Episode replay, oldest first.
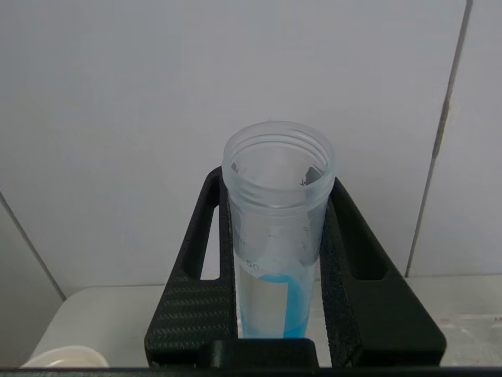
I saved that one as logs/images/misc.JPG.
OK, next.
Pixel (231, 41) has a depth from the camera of 23.6 cm.
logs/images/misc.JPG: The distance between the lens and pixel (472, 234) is 33.2 cm.
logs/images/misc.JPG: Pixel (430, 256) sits 35.1 cm from the camera.
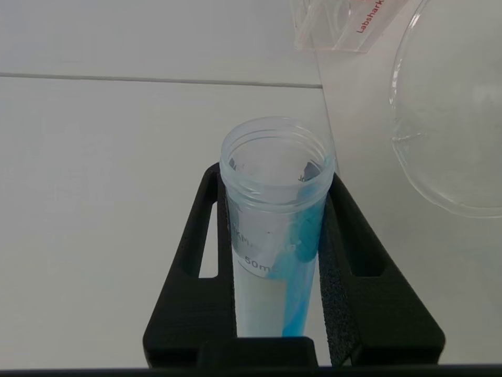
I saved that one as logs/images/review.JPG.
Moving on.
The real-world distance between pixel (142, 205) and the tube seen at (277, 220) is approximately 25.0 cm.
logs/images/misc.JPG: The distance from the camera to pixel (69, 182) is 31.5 cm.
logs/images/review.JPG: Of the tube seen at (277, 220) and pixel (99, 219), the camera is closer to the tube seen at (277, 220).
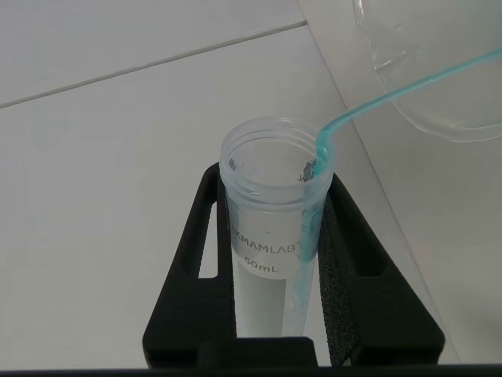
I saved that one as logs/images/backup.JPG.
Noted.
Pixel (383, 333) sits 6.6 cm from the camera.
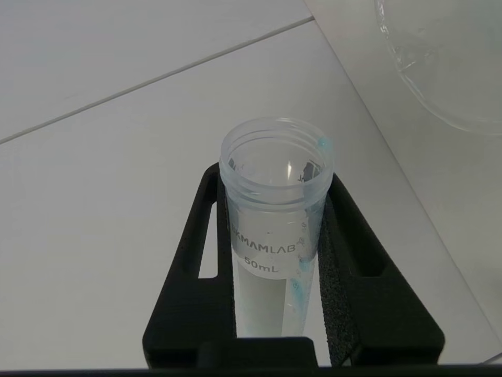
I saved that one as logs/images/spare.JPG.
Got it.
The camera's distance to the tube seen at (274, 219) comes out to 10.3 cm.
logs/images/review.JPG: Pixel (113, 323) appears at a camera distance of 29.0 cm.
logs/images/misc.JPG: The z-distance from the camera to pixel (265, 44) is 23.6 cm.
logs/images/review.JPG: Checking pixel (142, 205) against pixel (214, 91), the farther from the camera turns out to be pixel (214, 91).
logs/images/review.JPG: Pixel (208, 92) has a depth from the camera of 37.3 cm.
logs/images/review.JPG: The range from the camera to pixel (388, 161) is 31.9 cm.
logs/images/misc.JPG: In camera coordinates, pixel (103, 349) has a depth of 34.1 cm.
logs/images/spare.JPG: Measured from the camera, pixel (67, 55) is 36.9 cm away.
